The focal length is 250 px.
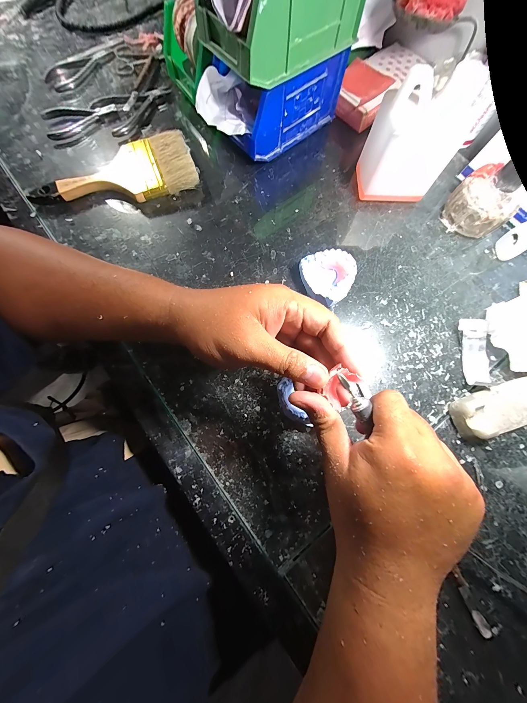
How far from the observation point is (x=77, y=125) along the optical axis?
378mm

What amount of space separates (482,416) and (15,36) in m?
0.93

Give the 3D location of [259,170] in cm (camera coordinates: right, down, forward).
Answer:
(-0.6, -26.8, 36.6)

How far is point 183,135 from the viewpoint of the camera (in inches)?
14.37

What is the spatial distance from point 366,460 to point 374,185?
1.121 feet

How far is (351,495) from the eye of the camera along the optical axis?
172mm

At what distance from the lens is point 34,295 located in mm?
222

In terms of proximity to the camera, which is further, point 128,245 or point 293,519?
point 128,245

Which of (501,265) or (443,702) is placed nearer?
(443,702)

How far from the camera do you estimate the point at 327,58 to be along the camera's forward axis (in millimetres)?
300

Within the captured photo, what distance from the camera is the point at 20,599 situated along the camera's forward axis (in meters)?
0.15

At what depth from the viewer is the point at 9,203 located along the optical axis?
0.35 m

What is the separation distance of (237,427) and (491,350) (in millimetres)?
317

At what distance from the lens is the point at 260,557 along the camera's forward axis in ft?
0.80

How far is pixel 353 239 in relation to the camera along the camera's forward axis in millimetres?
340

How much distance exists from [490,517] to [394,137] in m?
0.42

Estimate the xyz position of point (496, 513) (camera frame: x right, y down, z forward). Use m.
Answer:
(0.244, 0.170, 0.258)

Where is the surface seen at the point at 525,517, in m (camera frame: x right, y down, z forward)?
(0.274, 0.173, 0.258)

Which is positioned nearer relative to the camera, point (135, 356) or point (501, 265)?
point (135, 356)

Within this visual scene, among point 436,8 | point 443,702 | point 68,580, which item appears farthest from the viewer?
point 436,8

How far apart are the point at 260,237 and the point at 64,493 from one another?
1.140 feet

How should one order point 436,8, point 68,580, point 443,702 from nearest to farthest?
1. point 68,580
2. point 443,702
3. point 436,8

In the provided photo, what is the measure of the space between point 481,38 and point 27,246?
604 mm
